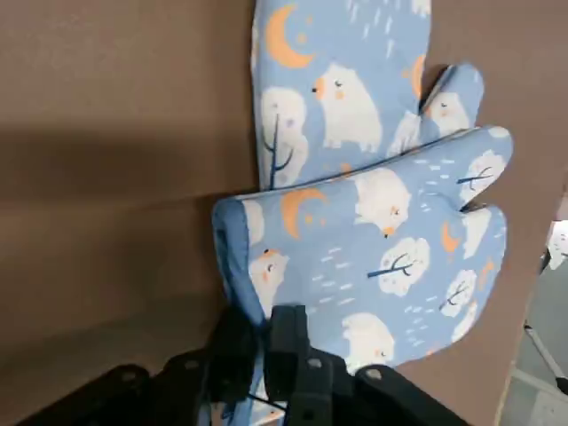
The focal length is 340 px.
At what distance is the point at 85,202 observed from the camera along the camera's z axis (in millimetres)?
143

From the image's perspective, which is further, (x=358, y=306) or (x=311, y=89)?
(x=358, y=306)

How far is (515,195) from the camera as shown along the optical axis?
31.9 cm

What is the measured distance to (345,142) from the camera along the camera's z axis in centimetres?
17.9

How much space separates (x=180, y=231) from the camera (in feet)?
0.550

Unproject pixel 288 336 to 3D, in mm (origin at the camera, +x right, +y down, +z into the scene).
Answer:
(1, 42, 119)

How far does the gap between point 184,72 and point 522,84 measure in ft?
0.889

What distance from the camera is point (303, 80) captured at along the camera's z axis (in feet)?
0.507

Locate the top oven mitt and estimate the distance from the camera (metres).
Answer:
[373,258], 0.188 metres

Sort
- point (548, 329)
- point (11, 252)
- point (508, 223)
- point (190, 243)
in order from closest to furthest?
point (11, 252)
point (190, 243)
point (508, 223)
point (548, 329)

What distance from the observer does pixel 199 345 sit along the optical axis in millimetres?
191

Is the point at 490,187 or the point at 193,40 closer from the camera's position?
the point at 193,40

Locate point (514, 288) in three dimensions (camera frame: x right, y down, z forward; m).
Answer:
(0.250, 0.079, 0.373)

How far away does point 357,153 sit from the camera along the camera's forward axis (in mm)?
186

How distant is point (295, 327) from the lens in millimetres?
126

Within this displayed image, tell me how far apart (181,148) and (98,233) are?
52mm

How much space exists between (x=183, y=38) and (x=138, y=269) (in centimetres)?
10.5

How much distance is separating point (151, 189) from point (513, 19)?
27.7 centimetres
